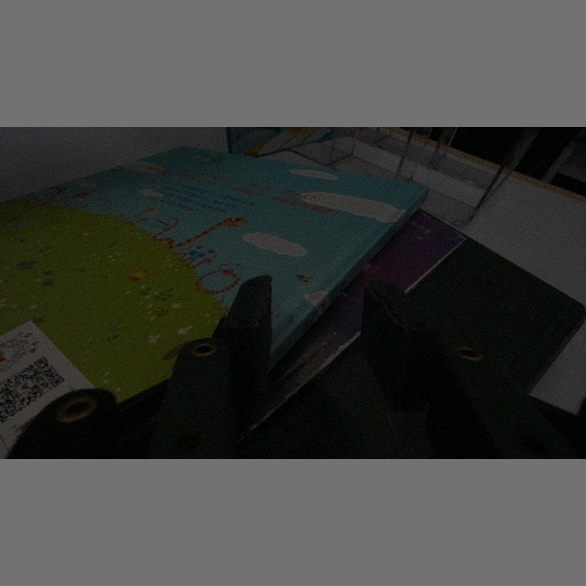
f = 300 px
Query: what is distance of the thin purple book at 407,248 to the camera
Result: 18 cm.
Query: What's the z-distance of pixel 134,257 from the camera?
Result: 17 cm.
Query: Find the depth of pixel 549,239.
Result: 28 cm.
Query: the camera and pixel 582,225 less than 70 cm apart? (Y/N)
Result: Y.
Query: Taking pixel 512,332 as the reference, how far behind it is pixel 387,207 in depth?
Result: 4 cm.
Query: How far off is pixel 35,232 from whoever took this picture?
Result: 19 cm.
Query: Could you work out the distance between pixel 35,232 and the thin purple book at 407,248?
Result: 23 cm.
